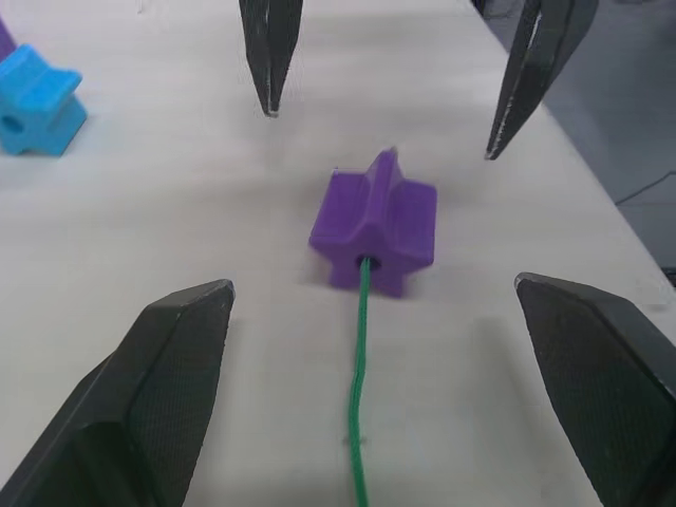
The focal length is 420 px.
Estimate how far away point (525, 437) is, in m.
0.10
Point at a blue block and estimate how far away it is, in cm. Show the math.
Pixel: (43, 115)
Opposite edges: (43, 59), (43, 152)
Apparent size = 152 - 59 = 93 px
Actual size ≈ 3.6 cm
Distance from the camera = focal length · actual size / apparent size = 420 · 3.6 / 93 = 16.3 cm
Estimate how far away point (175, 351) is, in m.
0.07
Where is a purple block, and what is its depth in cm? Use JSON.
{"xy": [376, 216], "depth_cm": 10.5}
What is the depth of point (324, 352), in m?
0.11
